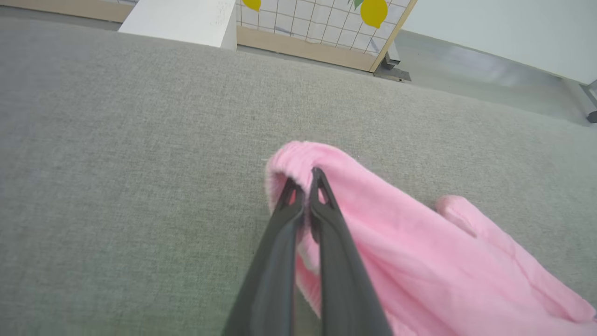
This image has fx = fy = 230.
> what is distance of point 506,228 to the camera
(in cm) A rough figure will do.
18 cm
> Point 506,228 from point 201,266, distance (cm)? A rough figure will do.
23 cm
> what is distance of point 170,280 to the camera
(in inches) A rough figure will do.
5 in
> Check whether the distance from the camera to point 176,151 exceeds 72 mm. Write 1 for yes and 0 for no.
1
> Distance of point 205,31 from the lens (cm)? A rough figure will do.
52 cm
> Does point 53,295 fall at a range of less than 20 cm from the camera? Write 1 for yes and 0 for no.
1
